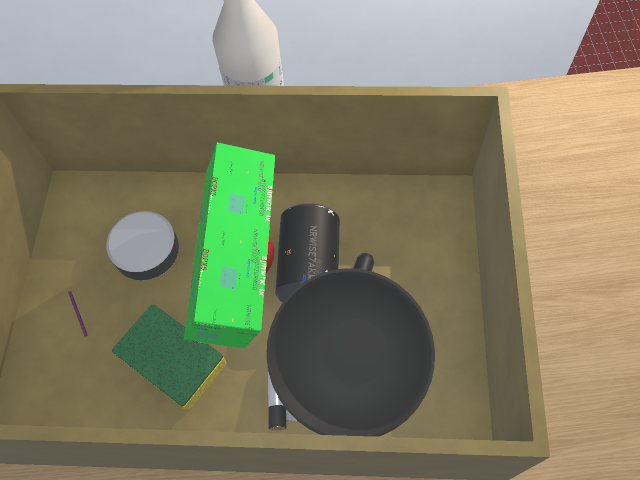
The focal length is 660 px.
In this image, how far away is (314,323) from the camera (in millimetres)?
702

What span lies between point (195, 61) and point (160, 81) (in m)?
0.093

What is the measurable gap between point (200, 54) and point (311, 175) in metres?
0.520

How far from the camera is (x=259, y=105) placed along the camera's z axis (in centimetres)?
76.8

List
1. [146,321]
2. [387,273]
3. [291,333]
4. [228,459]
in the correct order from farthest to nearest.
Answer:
[387,273] → [146,321] → [291,333] → [228,459]

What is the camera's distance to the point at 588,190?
0.874 metres

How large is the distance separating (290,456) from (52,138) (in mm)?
512

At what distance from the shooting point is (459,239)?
845 mm

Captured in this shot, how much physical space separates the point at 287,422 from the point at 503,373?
0.246 m

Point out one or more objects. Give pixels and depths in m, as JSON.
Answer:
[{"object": "can", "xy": [142, 245], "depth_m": 0.817}, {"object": "box", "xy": [231, 248], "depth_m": 0.682}]

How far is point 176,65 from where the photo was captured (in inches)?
51.13

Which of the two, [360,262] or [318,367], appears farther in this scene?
[360,262]

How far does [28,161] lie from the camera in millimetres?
844

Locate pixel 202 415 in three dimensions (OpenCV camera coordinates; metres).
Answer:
(-0.135, 0.201, 0.756)

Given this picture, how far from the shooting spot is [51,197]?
2.934 ft

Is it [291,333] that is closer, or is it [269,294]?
[291,333]

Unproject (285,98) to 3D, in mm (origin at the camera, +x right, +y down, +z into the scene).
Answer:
(-40, -162, 755)

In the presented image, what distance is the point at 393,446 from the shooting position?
0.572m
